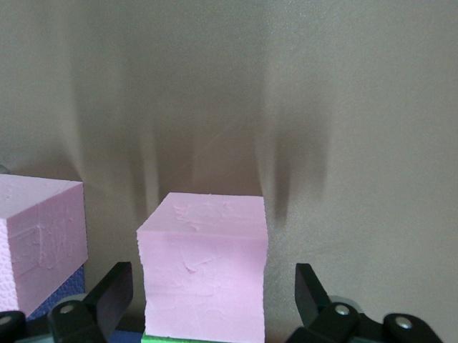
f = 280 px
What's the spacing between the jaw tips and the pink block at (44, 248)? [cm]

About 9.8 centimeters from the pink block at (44, 248).

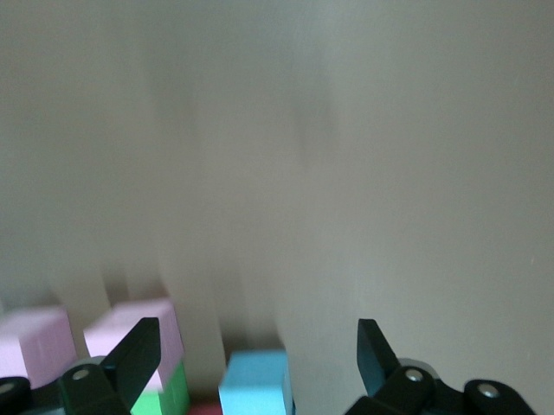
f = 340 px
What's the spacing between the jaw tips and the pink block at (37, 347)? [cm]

About 28.5 centimeters from the pink block at (37, 347).

